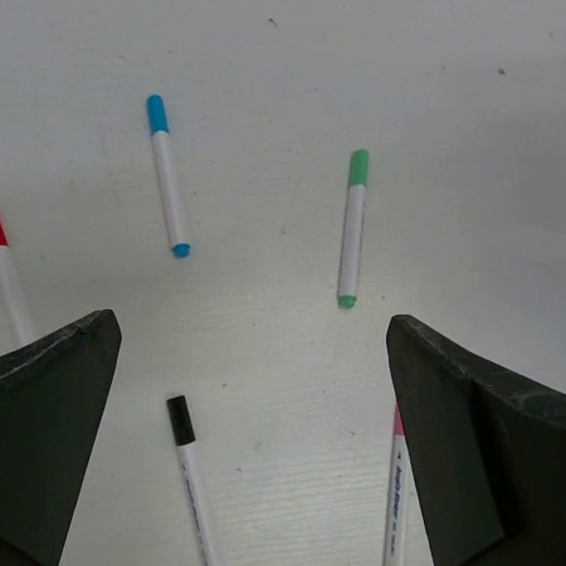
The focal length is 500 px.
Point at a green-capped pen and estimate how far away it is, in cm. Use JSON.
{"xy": [352, 229], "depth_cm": 36.7}
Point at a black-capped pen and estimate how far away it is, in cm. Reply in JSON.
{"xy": [191, 478], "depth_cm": 31.0}
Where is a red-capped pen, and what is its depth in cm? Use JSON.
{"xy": [5, 276], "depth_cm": 31.8}
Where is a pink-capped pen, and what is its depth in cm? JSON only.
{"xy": [394, 492], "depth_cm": 33.1}
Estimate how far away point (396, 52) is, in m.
0.418
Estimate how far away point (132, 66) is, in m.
0.374
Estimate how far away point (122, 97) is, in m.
0.366
